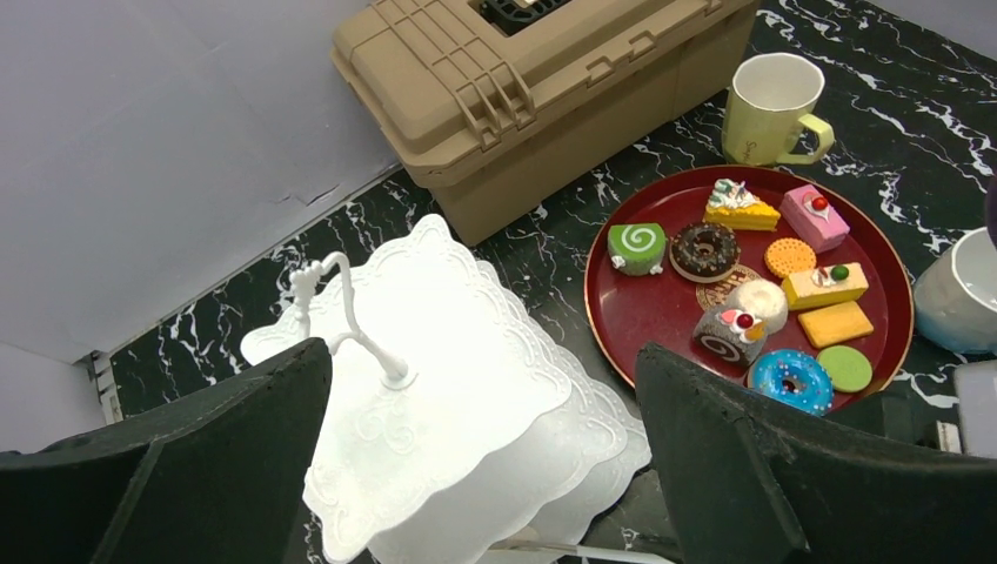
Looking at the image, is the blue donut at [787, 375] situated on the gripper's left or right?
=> Right.
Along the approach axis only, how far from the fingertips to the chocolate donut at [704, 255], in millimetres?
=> 277 mm.
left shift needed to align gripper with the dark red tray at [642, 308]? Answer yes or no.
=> No.
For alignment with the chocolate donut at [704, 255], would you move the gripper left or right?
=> Right.
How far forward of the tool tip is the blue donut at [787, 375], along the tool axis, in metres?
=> 0.149 m.
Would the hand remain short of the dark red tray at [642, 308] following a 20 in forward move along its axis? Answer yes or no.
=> No.
